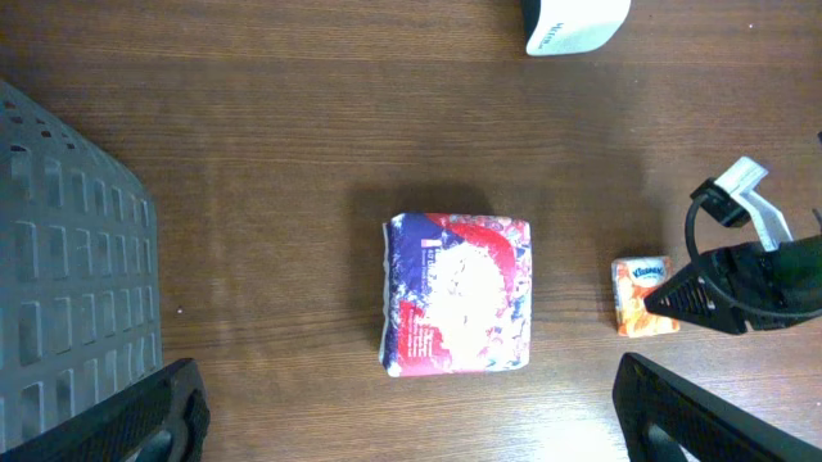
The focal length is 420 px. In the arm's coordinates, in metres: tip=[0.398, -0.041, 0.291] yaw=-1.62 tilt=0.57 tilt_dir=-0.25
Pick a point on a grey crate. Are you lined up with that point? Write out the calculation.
Grey crate: at (81, 344)
Going straight down, the gripper lands at: (370, 300)
Offset right in the image: about -0.163 m
Offset up in the image: about -0.016 m
Image right, in the arm's axes = (cos(yaw), sin(yaw)) = (cos(-1.62), sin(-1.62)) = (-0.049, -0.999)
Image up, in the arm's axes = (-sin(yaw), cos(yaw)) = (0.999, -0.049)
Move = offset right * image right + offset up * image up = -0.163 * (-0.049, -0.999) + (-0.016) * (0.999, -0.049) = (-0.008, 0.164) m
Goal = tip + move = (0.398, -0.041) + (-0.008, 0.164) = (0.390, 0.123) m
Distance to move = sqrt((-0.008)^2 + 0.164^2) = 0.164 m
Lined up (within 0.02 m)? 0.164 >= 0.02, so no
